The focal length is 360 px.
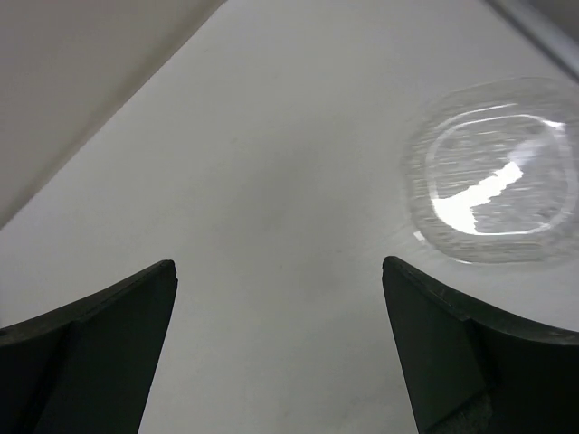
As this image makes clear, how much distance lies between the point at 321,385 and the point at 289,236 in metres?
0.138

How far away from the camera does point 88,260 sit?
47.6 centimetres

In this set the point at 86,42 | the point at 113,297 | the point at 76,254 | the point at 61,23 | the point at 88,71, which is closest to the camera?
the point at 113,297

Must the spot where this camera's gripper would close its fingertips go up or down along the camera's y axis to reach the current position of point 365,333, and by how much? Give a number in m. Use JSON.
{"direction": "down", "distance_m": 0.078}

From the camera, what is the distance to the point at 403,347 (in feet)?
0.399

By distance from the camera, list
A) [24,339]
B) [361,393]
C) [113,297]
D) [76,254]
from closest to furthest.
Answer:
[24,339]
[113,297]
[361,393]
[76,254]

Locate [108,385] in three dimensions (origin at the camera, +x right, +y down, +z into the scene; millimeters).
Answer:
(-48, 44, 93)

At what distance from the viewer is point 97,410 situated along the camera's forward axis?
0.089 metres

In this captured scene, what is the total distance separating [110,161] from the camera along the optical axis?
48.6 centimetres

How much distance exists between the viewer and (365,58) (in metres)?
0.343

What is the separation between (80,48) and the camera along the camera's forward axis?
0.407 m

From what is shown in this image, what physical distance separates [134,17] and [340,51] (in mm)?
243

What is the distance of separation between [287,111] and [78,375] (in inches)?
12.98

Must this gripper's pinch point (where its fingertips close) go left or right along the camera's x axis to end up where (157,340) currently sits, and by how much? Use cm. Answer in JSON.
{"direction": "left", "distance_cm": 4.3}

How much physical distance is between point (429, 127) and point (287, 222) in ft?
0.510

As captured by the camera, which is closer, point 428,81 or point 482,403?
point 482,403

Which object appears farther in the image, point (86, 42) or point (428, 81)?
point (86, 42)

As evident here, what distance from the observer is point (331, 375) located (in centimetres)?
31.2

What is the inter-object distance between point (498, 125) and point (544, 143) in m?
0.035

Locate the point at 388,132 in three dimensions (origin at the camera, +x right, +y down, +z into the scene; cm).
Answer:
(8.8, -7.9, 32.2)

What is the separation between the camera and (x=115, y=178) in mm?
477

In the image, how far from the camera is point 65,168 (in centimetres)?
53.0

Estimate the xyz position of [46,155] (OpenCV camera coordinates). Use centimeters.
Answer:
(-35.6, -9.3, 51.4)

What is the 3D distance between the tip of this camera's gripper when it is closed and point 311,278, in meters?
0.189

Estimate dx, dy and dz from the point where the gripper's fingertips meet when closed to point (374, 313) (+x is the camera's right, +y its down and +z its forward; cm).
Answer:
(7.7, 6.1, 15.5)

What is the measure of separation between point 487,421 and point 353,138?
0.290 meters

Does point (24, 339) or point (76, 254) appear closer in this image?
point (24, 339)
